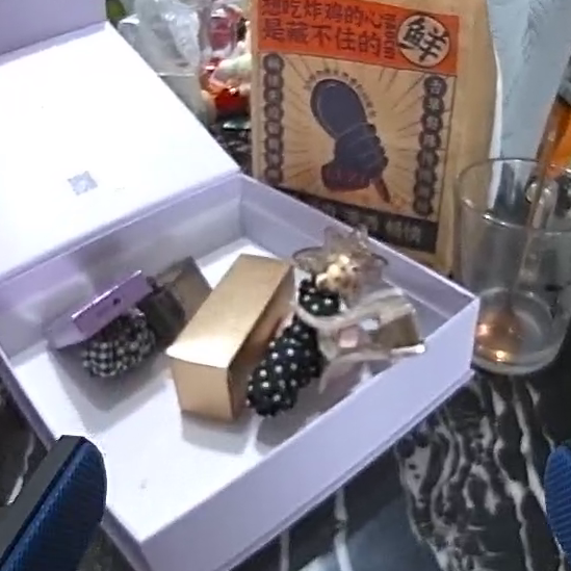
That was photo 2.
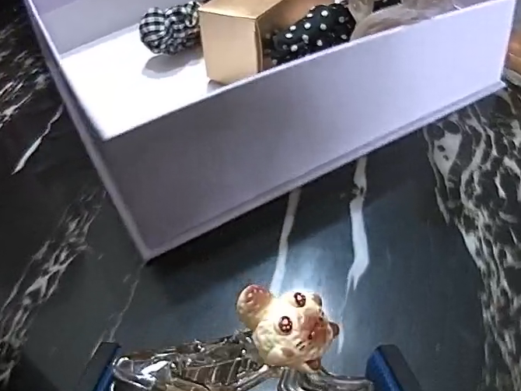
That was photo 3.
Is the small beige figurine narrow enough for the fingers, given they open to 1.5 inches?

Yes.

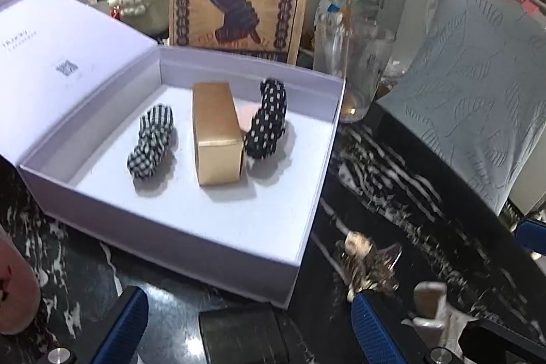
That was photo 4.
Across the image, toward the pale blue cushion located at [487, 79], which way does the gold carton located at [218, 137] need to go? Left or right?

Right.

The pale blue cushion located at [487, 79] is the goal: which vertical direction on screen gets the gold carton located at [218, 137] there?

Up.

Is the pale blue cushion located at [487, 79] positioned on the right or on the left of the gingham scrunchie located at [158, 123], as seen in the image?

Right.

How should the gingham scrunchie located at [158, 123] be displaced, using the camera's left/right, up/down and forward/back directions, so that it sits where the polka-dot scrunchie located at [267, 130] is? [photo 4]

Right 3.9 inches, then down 0.5 inches, then back 0.6 inches.

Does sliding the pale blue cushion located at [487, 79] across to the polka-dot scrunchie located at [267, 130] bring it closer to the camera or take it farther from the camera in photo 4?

Closer.

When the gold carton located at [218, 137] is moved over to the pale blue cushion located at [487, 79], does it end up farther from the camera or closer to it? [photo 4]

Farther.

